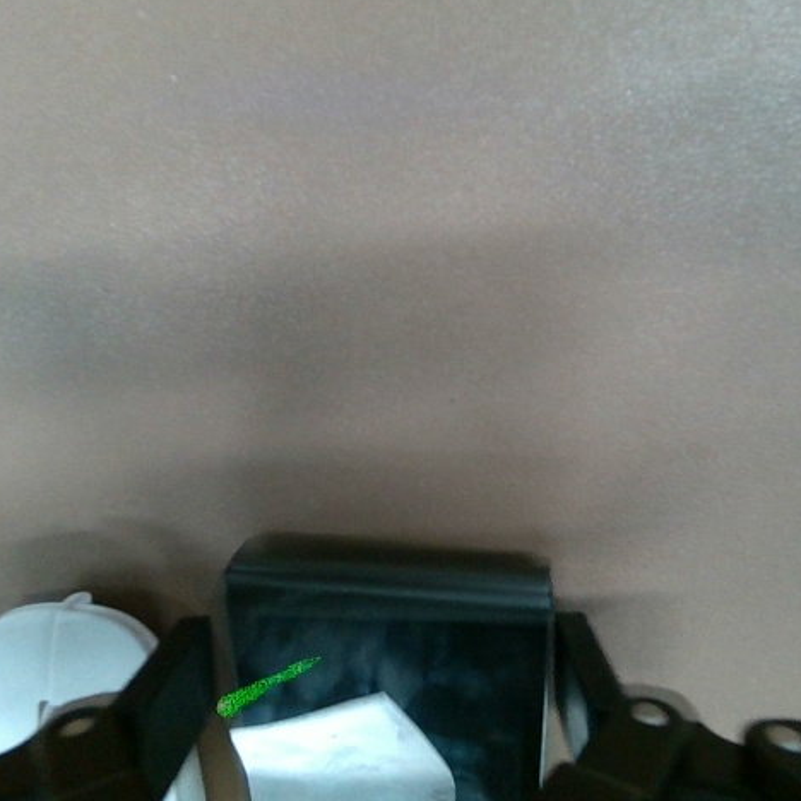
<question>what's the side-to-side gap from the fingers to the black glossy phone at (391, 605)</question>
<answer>3 mm to the right</answer>
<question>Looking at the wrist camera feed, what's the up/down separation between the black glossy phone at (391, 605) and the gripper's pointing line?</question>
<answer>20 mm up</answer>
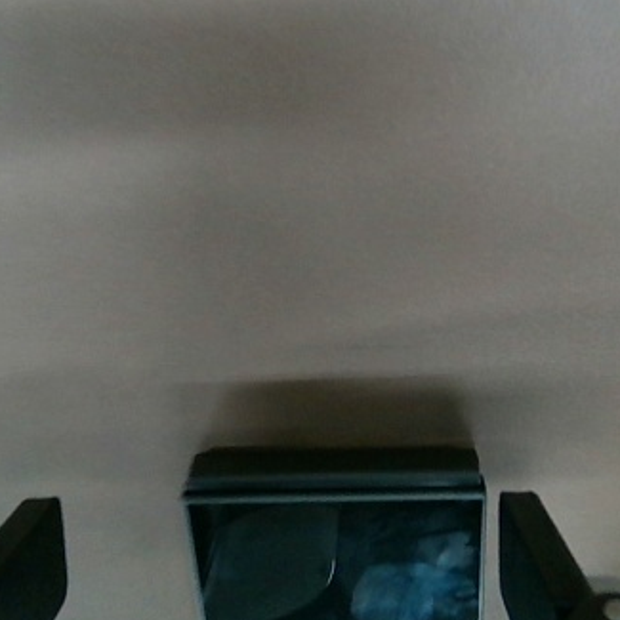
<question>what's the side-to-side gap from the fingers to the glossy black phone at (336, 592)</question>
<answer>12 mm to the right</answer>
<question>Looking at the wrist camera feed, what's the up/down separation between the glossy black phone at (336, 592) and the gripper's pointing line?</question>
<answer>28 mm down</answer>
